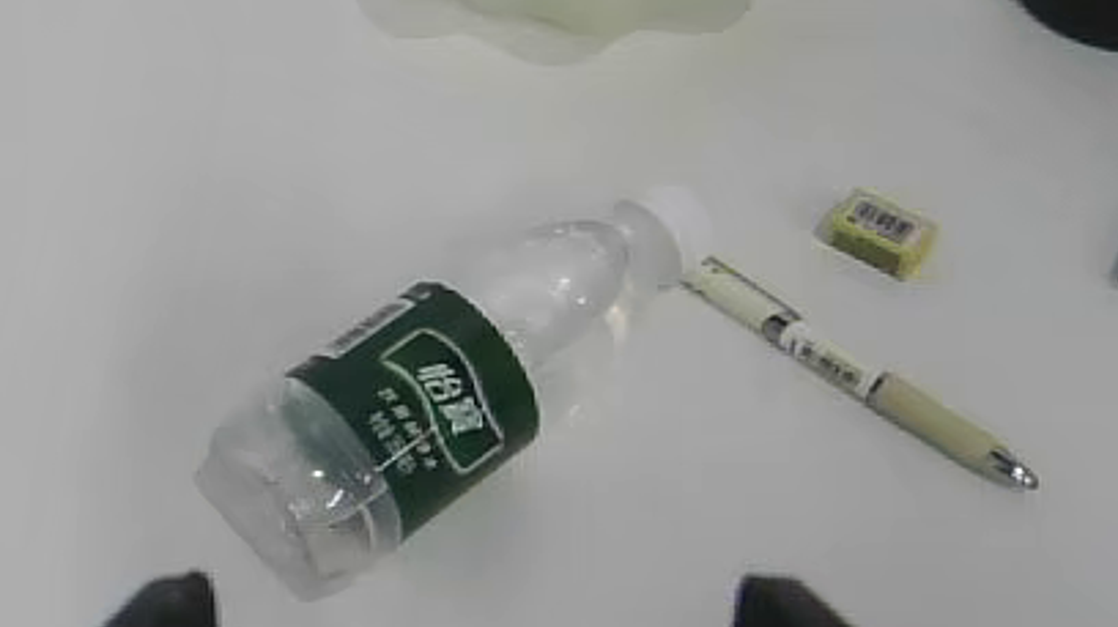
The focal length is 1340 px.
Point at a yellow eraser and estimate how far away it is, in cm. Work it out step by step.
Location: (867, 225)
Endpoints: (835, 211), (924, 254)
Apparent size = √((924 - 835)² + (254 - 211)²) = 99 px
Actual size ≈ 3.3 cm
Distance from the camera = focal length · actual size / apparent size = 1340 · 3.3 / 99 = 44.7 cm
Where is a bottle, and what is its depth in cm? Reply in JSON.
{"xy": [428, 395], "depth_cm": 37.0}
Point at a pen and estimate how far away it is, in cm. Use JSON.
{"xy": [716, 280], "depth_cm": 46.1}
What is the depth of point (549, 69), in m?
0.545
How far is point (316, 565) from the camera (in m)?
0.364
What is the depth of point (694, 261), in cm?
44.0
